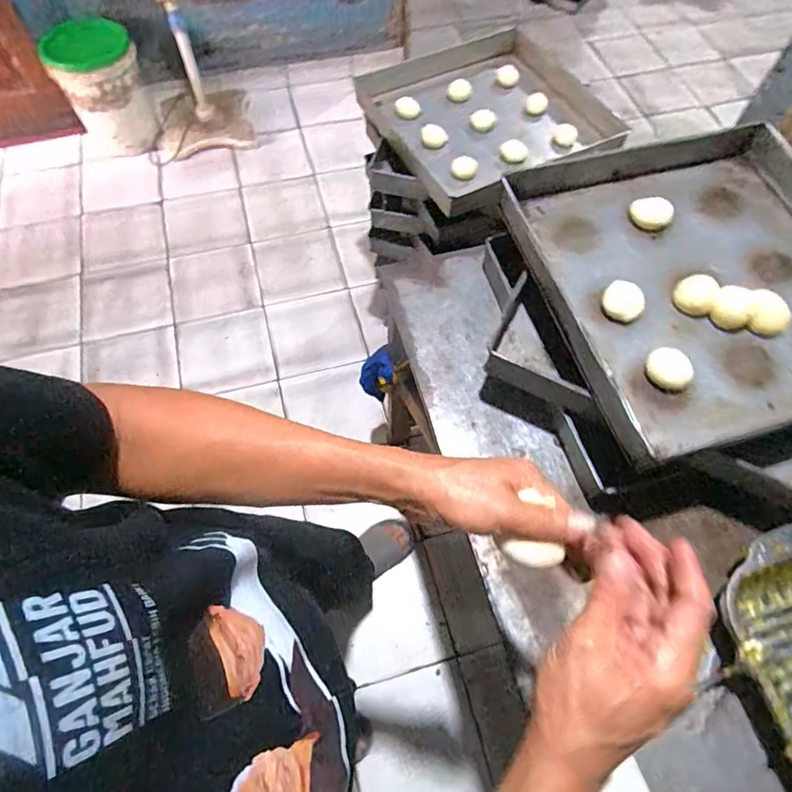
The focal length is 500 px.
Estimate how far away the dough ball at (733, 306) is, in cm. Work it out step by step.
Opposite edges: (730, 285), (730, 332)
Physical span ≈ 6.3 cm
Apparent span = 332 - 285 = 47 px
Depth = focal length * physical span / apparent span = 500 * 6.3 / 47 = 67.0 cm
